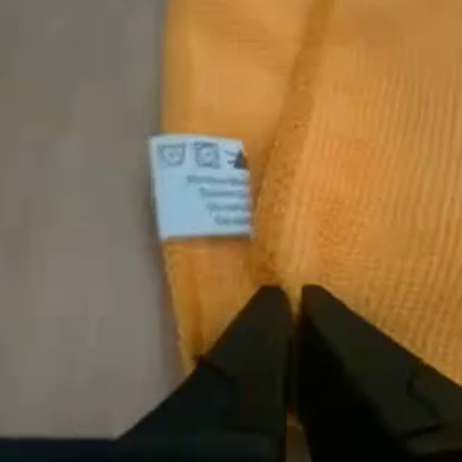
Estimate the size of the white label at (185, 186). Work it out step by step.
Actual size: about 2.0 cm
Endpoints: (151, 188), (250, 183)
Size in the image = sqrt((250 - 151)^2 + (188 - 183)^2) = 99 px
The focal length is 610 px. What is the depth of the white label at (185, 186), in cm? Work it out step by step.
Distance from the camera = focal length * actual size / size in the image = 610 * 2.0 / 99 = 12.3 cm
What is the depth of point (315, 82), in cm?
13.5
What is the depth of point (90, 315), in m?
0.100
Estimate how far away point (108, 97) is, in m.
0.121
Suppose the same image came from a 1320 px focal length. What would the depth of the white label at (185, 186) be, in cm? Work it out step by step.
Distance from the camera = focal length * actual size / size in the image = 1320 * 2.0 / 99 = 26.7 cm
